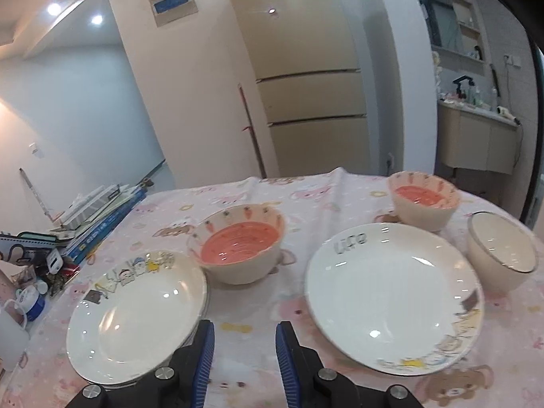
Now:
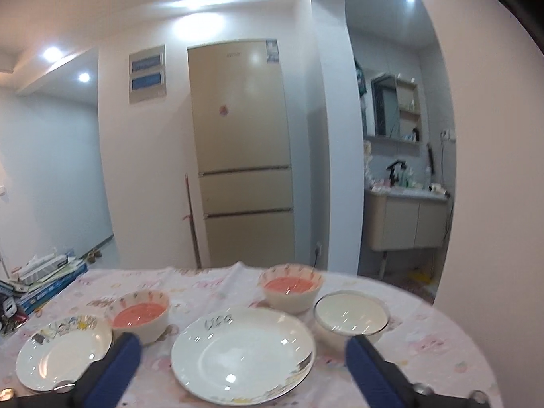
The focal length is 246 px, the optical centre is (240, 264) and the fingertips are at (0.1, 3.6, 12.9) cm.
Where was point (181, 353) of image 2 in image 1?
[319, 292]
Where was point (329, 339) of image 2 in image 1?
[486, 271]
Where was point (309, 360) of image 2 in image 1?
[476, 298]
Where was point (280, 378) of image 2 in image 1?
[446, 324]
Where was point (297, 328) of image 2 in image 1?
[454, 254]
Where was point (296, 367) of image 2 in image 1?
[460, 307]
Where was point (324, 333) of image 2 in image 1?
[483, 263]
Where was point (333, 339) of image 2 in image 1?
[493, 271]
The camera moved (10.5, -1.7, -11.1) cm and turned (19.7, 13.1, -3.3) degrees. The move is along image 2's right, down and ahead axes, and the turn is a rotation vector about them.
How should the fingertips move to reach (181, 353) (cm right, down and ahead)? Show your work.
Match in image 1: (319, 292)
Lens distortion: too large to triangulate
Depth by eye ~ 33.1 cm
Right of the camera ~ -8.6 cm
Down from the camera ~ 12.8 cm
Offset = (right, down, depth) - fingertips = (-8.6, 12.8, 33.1) - (0.1, 3.6, 12.9) = (-8.7, 9.2, 20.2) cm
Between the fingers? no
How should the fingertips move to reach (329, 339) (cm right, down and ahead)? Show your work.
Match in image 1: (486, 271)
Lens distortion: too large to triangulate
Depth by eye ~ 31.0 cm
Right of the camera ~ 12.1 cm
Down from the camera ~ 10.3 cm
Offset = (right, down, depth) - fingertips = (12.1, 10.3, 31.0) - (0.1, 3.6, 12.9) = (12.0, 6.7, 18.1) cm
Between the fingers? no
